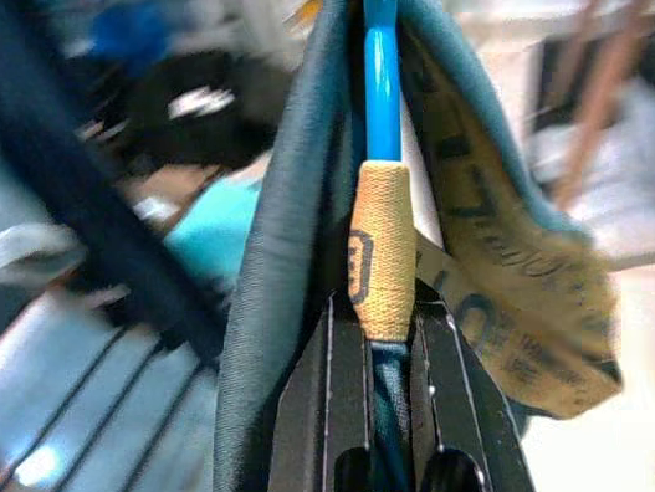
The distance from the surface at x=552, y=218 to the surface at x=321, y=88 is eight centimetres.
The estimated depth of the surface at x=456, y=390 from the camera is seven centimetres.
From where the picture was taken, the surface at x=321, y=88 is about ten centimetres away.
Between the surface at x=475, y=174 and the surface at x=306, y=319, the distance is six centimetres.
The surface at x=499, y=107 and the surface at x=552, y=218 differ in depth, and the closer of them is the surface at x=499, y=107.
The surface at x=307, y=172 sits ten centimetres from the camera.
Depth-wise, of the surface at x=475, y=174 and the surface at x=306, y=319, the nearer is the surface at x=306, y=319.
